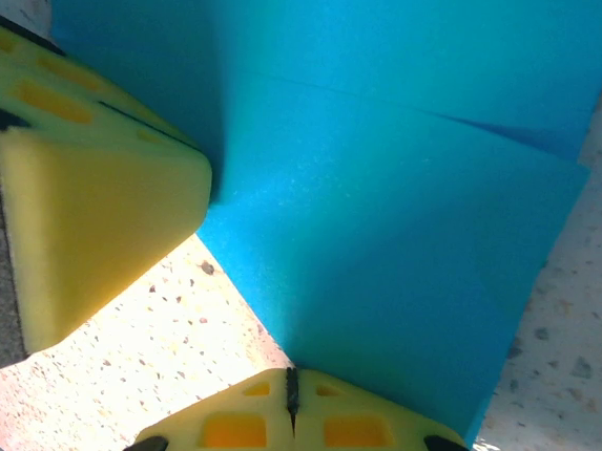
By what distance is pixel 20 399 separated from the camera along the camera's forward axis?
192 millimetres

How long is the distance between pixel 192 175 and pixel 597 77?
0.195 ft

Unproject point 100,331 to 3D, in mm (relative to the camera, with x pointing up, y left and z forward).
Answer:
(-34, 65, 129)

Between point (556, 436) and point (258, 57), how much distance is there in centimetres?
8.2

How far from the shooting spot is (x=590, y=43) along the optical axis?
0.159ft

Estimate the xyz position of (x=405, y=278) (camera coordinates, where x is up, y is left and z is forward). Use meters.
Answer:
(-0.009, -0.018, 0.070)

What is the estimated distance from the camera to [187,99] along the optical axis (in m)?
0.08

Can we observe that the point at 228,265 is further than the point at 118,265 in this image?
Yes

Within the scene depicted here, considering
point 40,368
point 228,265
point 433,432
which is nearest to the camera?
point 433,432

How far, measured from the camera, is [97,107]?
0.210 feet

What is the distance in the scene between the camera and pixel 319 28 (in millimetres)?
62

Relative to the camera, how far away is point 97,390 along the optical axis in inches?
5.81

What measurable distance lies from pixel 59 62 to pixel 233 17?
0.03 metres

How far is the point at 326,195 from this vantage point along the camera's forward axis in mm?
71

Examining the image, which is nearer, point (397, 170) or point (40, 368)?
point (397, 170)

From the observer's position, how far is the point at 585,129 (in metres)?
0.05

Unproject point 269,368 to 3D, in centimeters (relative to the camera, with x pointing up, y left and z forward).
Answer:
(-3.4, 0.8, 9.7)

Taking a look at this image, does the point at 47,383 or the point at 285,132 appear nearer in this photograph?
the point at 285,132

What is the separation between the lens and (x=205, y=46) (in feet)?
0.24

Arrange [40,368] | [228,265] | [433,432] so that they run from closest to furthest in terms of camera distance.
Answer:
[433,432] < [228,265] < [40,368]

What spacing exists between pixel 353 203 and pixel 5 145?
0.159ft

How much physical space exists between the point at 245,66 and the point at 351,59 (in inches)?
0.75
